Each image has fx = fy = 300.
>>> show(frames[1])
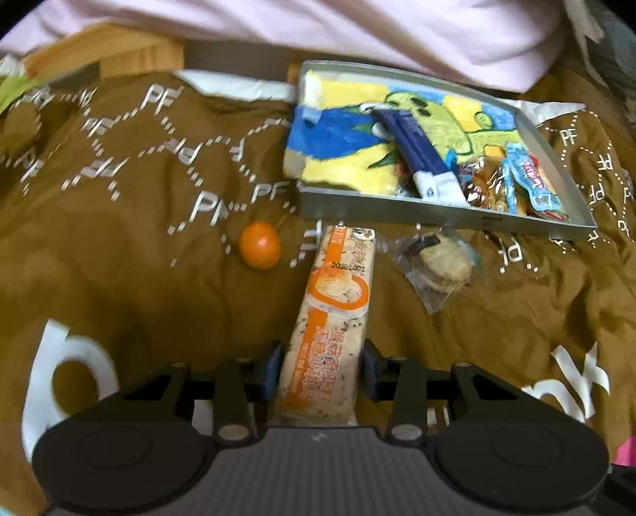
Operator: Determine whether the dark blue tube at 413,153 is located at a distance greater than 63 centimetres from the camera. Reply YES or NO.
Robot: NO.
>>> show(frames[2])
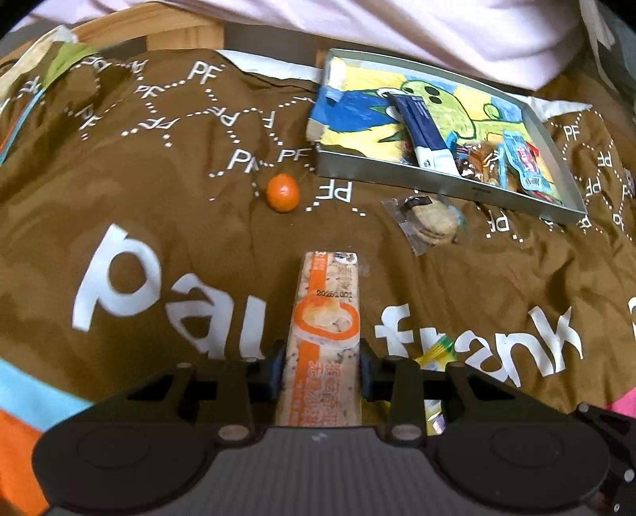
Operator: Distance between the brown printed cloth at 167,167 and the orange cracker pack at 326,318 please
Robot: 18.0 centimetres or so.
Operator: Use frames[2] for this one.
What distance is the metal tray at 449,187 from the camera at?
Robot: Roughly 26.8 centimetres.
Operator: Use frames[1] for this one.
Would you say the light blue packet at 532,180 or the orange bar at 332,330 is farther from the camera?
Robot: The light blue packet is the farther one.
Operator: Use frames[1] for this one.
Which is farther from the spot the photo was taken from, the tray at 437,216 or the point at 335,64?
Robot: The point at 335,64 is the farther one.
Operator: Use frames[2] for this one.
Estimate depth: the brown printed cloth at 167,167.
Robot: 20.6 centimetres or so.
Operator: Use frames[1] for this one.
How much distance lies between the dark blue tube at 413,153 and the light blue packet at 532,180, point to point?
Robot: Roughly 14.2 centimetres in a straight line.
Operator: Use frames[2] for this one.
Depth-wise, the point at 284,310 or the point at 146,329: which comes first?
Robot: Going with the point at 146,329.
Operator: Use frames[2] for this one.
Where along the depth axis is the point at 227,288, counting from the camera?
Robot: I'd say 18.6 centimetres.
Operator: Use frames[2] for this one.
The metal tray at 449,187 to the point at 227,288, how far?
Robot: roughly 22.9 centimetres
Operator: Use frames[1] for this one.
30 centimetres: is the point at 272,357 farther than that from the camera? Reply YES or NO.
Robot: NO.
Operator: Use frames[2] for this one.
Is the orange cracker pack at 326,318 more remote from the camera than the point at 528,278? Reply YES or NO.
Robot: NO.
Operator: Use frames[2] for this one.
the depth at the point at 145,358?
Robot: Looks like 13.3 centimetres.
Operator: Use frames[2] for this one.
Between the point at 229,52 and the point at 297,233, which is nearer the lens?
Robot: Looks like the point at 297,233.
